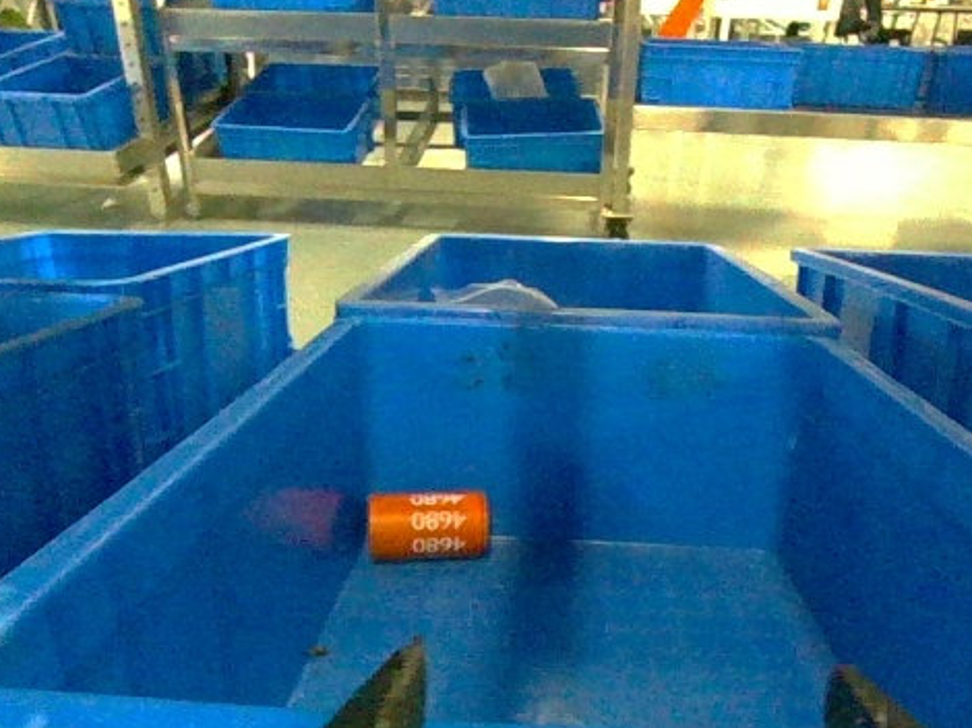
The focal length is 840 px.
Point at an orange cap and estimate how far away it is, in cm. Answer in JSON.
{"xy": [429, 524], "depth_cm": 55.0}
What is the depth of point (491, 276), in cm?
100.2
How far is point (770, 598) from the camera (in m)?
0.532
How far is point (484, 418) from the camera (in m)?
0.569
